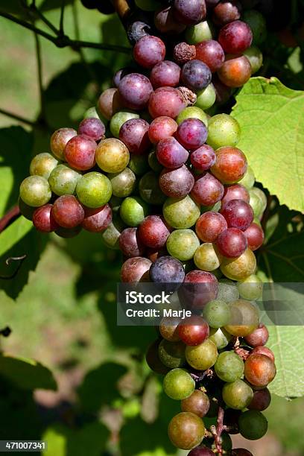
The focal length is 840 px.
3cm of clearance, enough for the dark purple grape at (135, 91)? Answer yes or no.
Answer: Yes.
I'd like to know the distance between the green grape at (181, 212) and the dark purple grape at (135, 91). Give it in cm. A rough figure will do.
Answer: 5cm.
